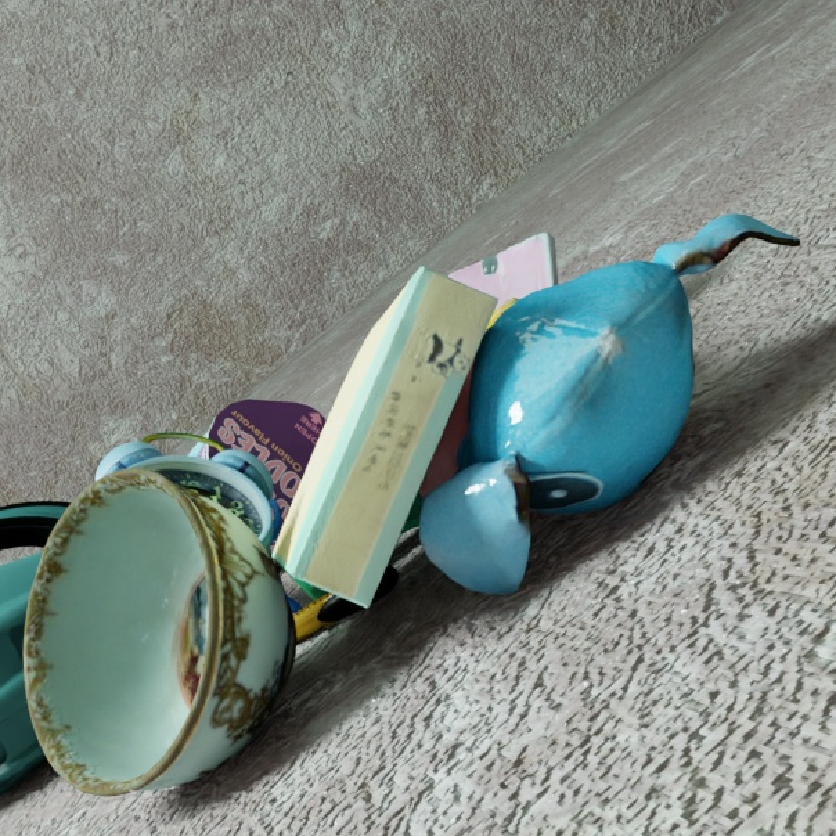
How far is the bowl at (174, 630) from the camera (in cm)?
64.0
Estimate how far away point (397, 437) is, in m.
0.60
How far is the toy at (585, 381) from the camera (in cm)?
60.6
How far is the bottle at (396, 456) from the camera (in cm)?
74.6
